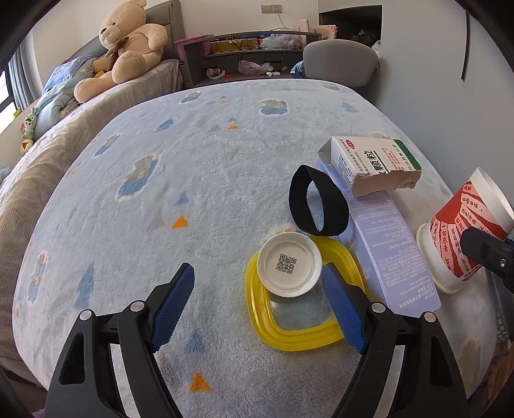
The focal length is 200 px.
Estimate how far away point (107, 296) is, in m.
0.125
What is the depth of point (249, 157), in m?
0.217
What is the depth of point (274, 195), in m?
0.179
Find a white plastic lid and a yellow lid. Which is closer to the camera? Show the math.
White plastic lid: at (289, 258), depth ≈ 12.6 cm
Yellow lid: at (298, 340), depth ≈ 9.8 cm
Depths: 9.8 < 12.6
Closer to the camera: yellow lid
